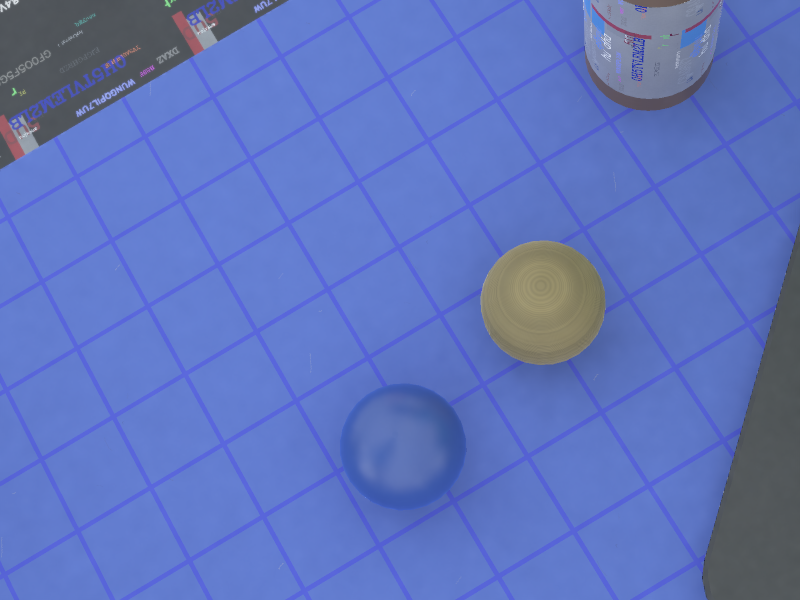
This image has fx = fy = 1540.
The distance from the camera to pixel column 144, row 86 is seventy-nine centimetres.
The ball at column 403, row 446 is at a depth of sixty-six centimetres.
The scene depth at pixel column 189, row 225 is seventy-six centimetres.
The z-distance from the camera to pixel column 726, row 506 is sixty-nine centimetres.
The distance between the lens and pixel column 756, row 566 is sixty-eight centimetres.
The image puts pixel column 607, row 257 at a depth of seventy-three centimetres.
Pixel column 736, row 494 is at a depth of sixty-nine centimetres.
